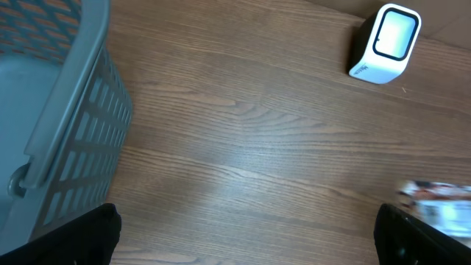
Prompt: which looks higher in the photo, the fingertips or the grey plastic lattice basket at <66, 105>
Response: the grey plastic lattice basket at <66, 105>

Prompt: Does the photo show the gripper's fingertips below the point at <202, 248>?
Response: no

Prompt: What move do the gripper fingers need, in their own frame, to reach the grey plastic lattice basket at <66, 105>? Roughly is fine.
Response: left: 114 mm; up: 19 mm; forward: 81 mm

